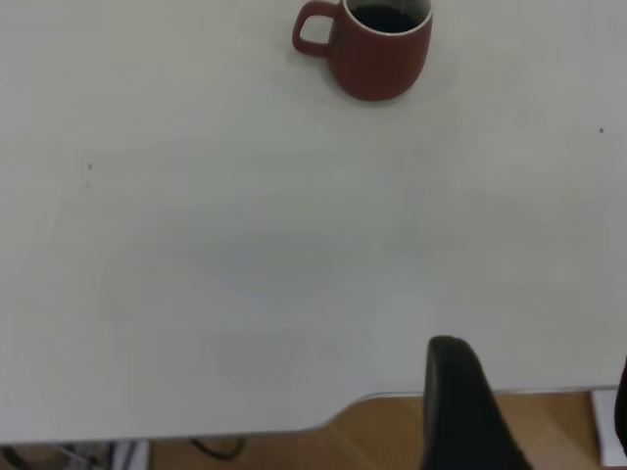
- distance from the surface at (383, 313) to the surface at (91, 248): 24.5 cm.
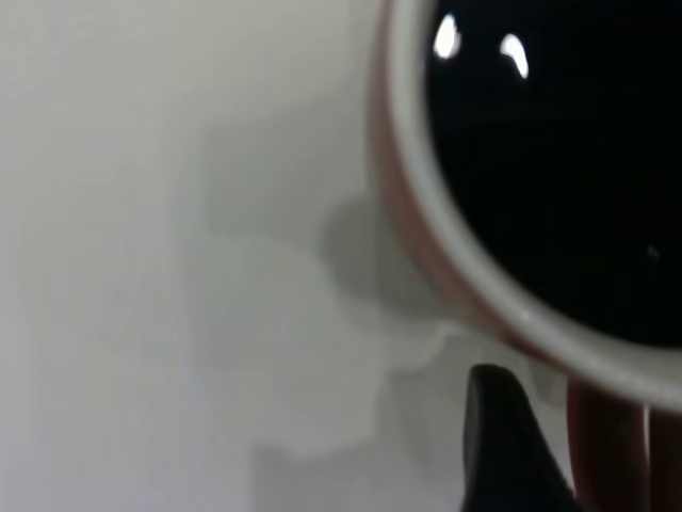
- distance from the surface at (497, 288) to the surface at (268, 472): 7.9 cm.
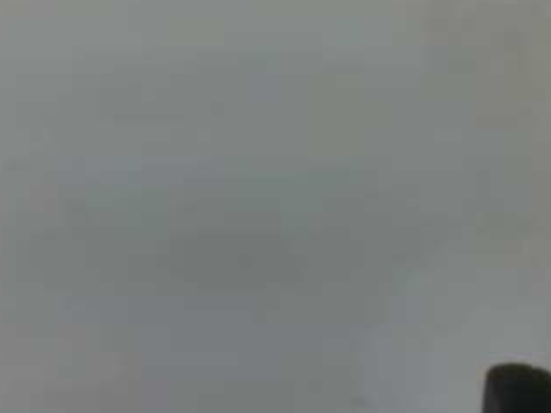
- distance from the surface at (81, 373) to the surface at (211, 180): 11.1 cm.
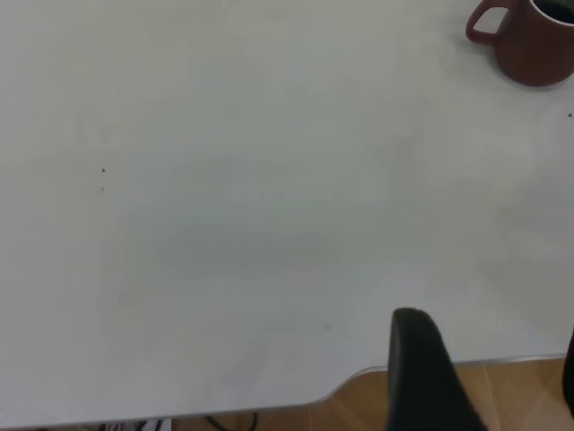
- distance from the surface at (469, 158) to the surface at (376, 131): 9.6 cm.
